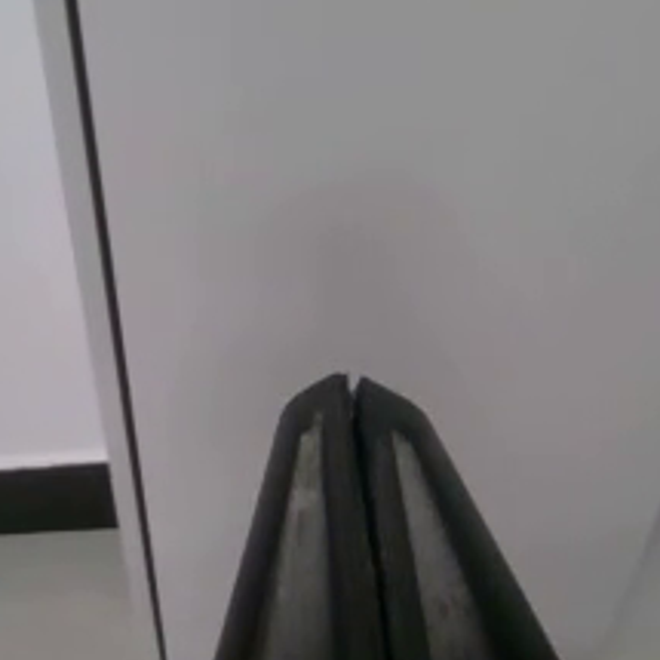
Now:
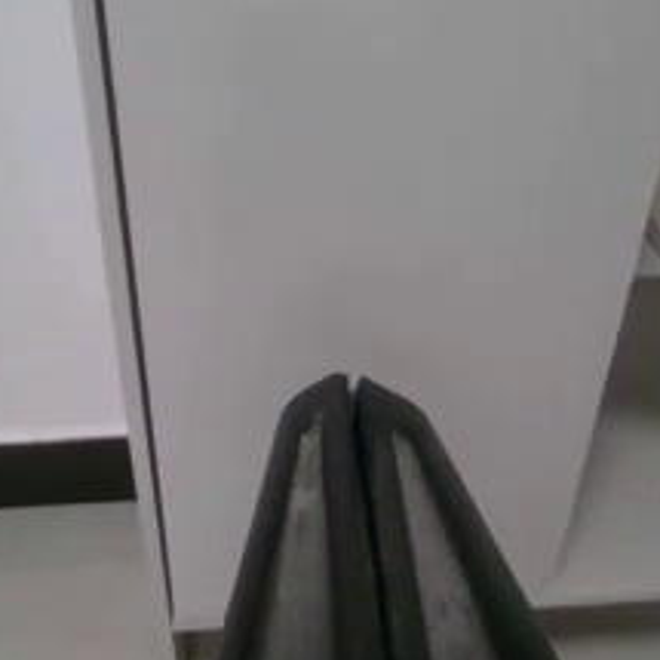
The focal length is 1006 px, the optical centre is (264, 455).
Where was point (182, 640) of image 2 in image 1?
out of view
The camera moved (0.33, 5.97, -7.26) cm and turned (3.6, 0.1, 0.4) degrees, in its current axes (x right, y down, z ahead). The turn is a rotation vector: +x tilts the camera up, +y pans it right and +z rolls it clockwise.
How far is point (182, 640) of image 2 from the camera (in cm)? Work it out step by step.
In image 1: out of view, so can't triangulate
Depth by eye: about 57.7 cm
